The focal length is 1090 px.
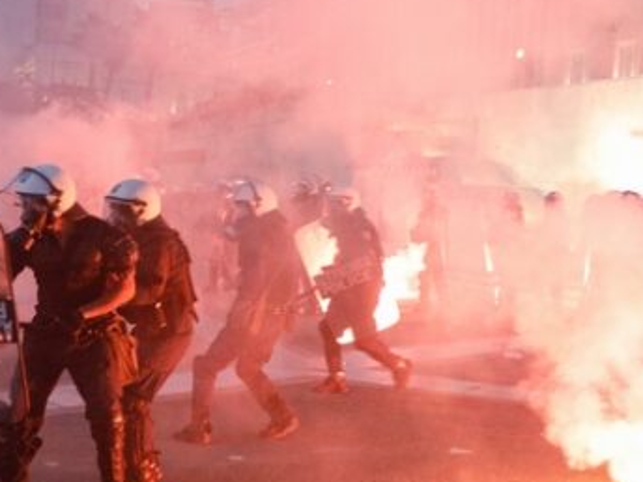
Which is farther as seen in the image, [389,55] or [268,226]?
[389,55]

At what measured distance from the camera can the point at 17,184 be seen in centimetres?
550

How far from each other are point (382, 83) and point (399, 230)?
3300 mm

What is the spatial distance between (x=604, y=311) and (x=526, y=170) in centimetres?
1994

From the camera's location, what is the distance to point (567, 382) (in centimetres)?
965

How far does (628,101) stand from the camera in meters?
27.0

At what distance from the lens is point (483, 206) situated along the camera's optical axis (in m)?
18.4

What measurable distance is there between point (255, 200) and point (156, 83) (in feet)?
52.7

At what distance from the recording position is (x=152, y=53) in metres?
22.1

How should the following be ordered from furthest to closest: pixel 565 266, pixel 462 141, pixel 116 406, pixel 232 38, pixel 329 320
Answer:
pixel 462 141 > pixel 232 38 > pixel 565 266 > pixel 329 320 > pixel 116 406

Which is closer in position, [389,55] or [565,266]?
[565,266]

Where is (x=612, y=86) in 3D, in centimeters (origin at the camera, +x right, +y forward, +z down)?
(746, 2746, -396)

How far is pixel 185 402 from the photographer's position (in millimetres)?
8491

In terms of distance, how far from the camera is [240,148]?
23311 millimetres

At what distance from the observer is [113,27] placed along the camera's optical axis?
88.4 feet

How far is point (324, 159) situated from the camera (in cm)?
2286

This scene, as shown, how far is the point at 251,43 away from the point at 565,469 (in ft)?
46.0

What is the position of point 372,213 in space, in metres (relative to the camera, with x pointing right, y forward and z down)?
(0.99, 20.94, -0.52)

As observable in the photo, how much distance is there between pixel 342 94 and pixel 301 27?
4476 millimetres

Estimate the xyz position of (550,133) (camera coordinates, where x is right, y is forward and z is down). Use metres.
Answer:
(6.22, 29.22, -2.92)

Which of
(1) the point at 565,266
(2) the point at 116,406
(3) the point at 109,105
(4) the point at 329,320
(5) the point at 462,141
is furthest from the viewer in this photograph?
(5) the point at 462,141

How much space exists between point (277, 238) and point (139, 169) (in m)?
11.8

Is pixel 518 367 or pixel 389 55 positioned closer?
pixel 518 367
